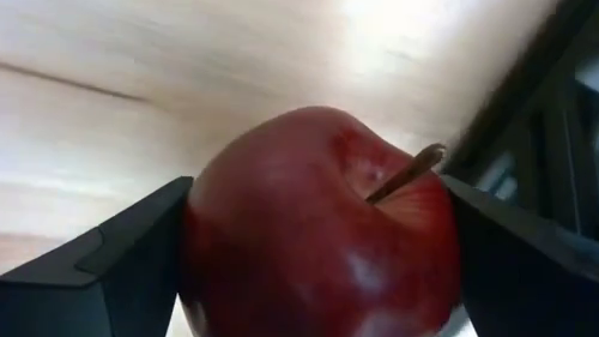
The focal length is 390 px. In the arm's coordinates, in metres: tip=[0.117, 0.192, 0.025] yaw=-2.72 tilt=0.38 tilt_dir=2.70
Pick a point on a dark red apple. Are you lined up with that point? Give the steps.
Dark red apple: at (316, 217)
Where the gripper would land: (290, 123)
Offset right in the image ≈ -0.011 m, ignoring height (the point only appears right of the landing spot because of the viewpoint)
Offset up in the image ≈ 0.024 m, ignoring height (the point only appears below the landing spot because of the viewpoint)
Image right, in the arm's axes = (cos(yaw), sin(yaw)) = (cos(-2.72), sin(-2.72)) = (-0.912, -0.409)
Image up, in the arm's axes = (-sin(yaw), cos(yaw)) = (0.409, -0.912)
Move = offset right × image right + offset up × image up = -0.011 × (-0.912, -0.409) + 0.024 × (0.409, -0.912) = (0.020, -0.017) m
Goal = tip + move = (0.117, 0.192) + (0.020, -0.017) = (0.137, 0.175) m
Distance to move = √(0.020² + (-0.017)²) = 0.026 m
Lined up (within 0.02 m)? 0.026 ≥ 0.02, so no
